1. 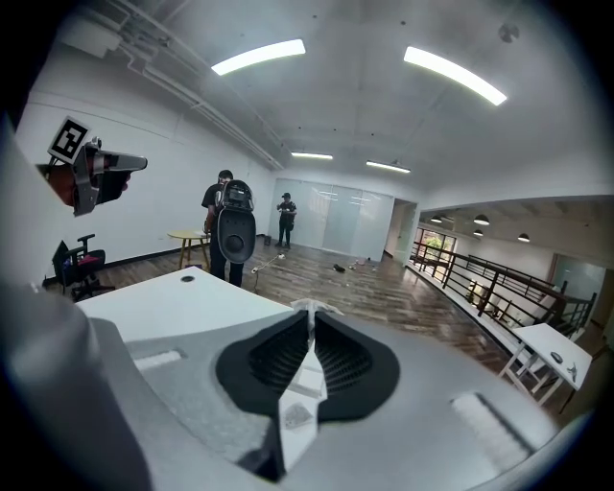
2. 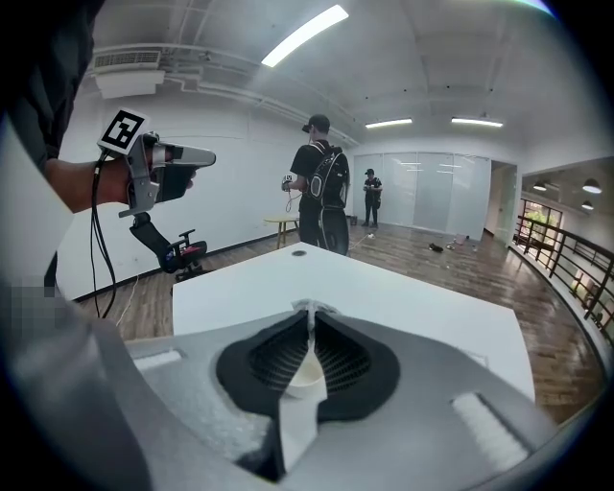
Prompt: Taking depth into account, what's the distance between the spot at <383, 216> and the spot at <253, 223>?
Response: 3.85 m

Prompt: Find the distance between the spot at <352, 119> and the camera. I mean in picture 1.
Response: 2.70 m

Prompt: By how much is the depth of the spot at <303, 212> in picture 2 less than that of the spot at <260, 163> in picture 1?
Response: 2.83 m

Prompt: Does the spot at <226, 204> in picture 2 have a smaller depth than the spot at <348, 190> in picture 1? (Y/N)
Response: Y

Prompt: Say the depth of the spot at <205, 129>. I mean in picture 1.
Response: 2.04 m

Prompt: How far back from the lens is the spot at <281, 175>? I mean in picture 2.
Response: 2.93 m

